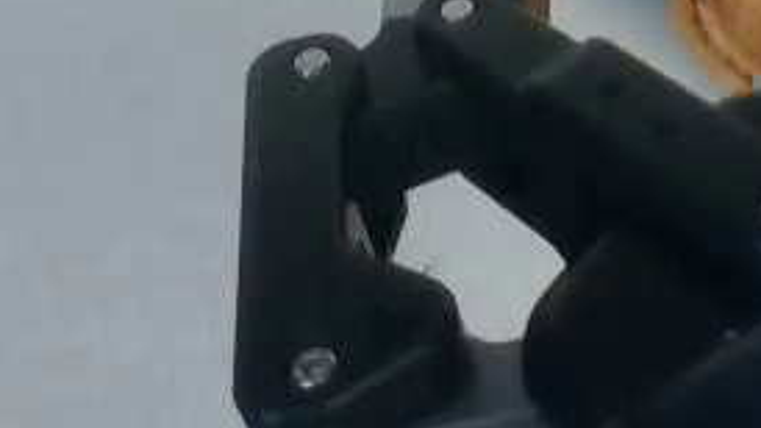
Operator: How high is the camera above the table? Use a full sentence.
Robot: The lens's height over the table is 45.6 centimeters.
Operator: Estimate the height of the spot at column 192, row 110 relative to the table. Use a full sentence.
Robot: Relative to the table, the height of the spot at column 192, row 110 is 0.0 centimeters.
